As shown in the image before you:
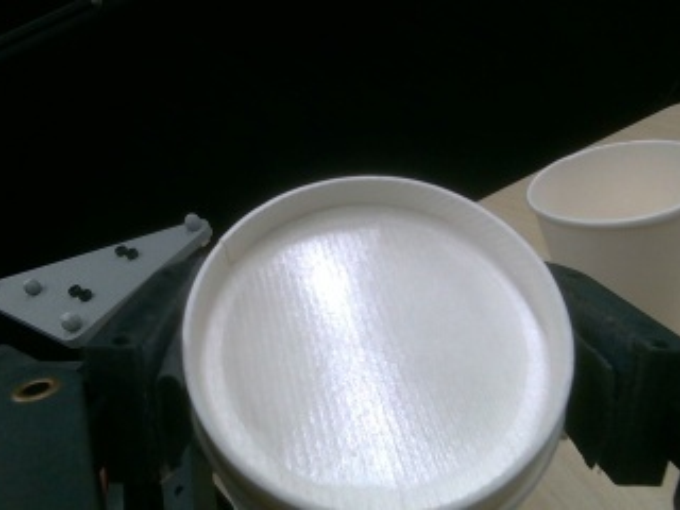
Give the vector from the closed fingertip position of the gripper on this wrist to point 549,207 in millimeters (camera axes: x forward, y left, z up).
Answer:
(168, -121, 35)

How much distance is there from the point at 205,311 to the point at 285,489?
0.033 metres

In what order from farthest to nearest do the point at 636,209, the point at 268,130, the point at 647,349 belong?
the point at 268,130 → the point at 636,209 → the point at 647,349

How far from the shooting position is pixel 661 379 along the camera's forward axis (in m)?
0.067

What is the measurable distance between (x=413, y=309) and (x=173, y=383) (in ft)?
0.141

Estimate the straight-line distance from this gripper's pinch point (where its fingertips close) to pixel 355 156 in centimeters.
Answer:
79.0

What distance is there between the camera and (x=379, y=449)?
2.84 inches

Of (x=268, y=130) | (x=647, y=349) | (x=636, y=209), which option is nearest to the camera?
(x=647, y=349)

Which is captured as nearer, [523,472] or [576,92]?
[523,472]

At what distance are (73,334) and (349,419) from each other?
95mm

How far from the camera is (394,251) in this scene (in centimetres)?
9.1

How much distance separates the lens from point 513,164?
965 mm

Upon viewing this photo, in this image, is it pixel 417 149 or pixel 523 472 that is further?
pixel 417 149

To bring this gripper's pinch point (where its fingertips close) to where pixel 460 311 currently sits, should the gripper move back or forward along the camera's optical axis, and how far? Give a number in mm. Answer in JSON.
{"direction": "back", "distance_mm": 28}

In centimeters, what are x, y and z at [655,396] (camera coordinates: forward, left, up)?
(6.8, -4.5, -2.0)

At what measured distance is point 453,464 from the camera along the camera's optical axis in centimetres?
7.0

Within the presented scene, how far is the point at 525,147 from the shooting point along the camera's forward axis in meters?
0.955

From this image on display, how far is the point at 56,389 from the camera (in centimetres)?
6.1

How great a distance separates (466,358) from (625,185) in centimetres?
26.0

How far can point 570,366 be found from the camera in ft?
0.242

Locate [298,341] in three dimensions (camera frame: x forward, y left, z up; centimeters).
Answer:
(8.1, 0.7, -1.5)

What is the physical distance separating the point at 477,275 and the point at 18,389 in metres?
0.076

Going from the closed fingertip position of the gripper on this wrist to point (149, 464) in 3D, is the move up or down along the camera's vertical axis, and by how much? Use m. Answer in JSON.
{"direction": "down", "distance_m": 0.023}

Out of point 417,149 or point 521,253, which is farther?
point 417,149

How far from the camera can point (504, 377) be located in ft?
0.254

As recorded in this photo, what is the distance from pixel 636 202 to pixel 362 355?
0.271 m

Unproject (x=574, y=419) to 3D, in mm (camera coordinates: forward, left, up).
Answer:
(81, -41, -29)
